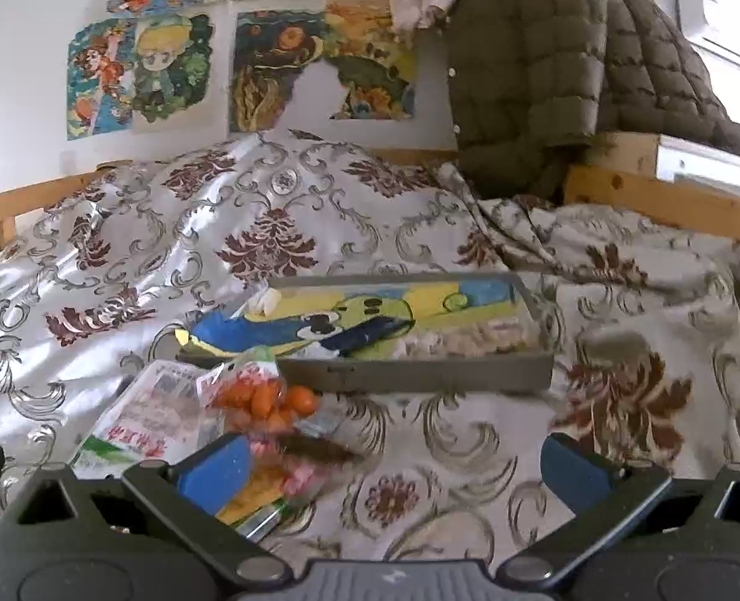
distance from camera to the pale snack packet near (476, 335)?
411 millimetres
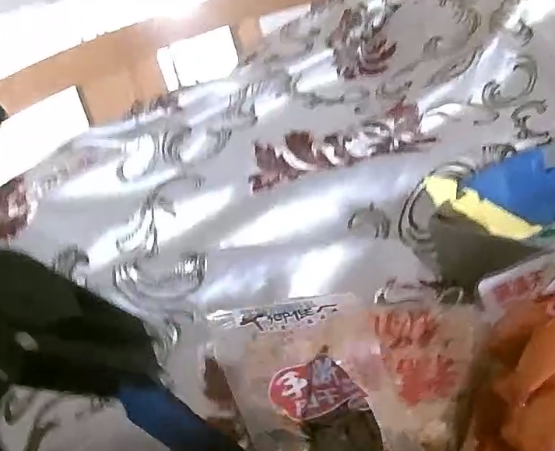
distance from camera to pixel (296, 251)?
326 millimetres
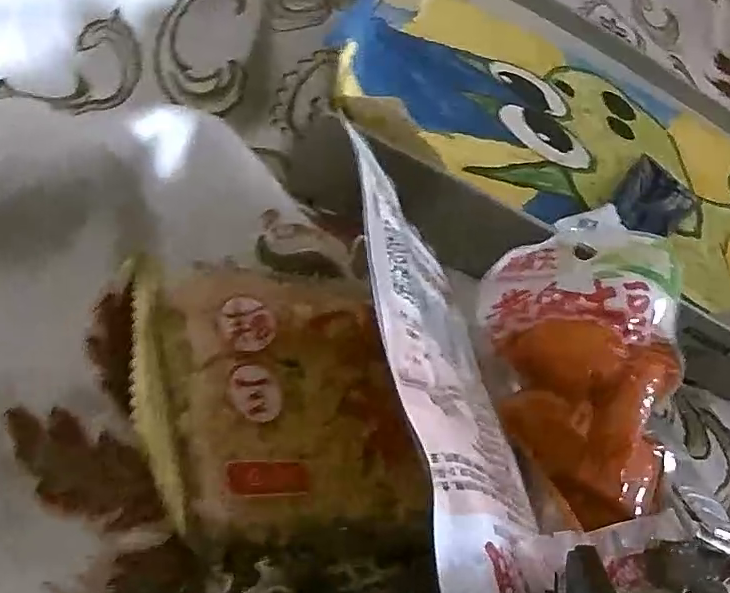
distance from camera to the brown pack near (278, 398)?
180 millimetres
